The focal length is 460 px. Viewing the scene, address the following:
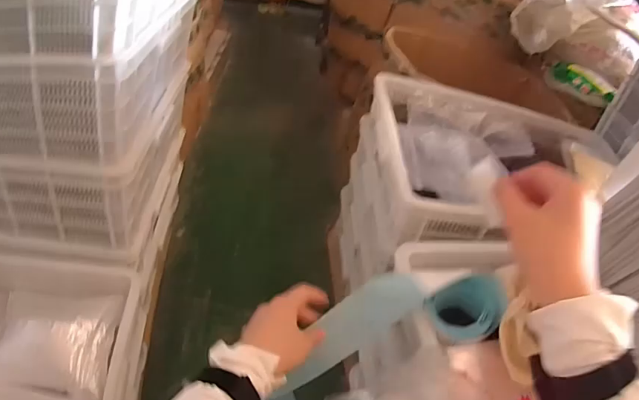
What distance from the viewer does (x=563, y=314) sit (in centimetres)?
23.9

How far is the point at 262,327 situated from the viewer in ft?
1.359

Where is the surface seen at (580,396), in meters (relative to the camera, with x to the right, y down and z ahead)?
(0.167, 0.122, 0.239)

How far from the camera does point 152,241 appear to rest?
0.900 m

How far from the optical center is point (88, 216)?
0.679 meters

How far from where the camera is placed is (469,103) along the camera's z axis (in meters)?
0.911

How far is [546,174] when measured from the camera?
29.5 cm

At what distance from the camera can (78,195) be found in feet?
2.150

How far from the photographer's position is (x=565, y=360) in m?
0.238

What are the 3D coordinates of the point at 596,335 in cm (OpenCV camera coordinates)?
(16.5, 7.6, 22.8)

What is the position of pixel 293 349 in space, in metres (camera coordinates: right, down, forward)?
(-0.026, 0.133, 0.398)

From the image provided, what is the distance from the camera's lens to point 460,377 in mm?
414
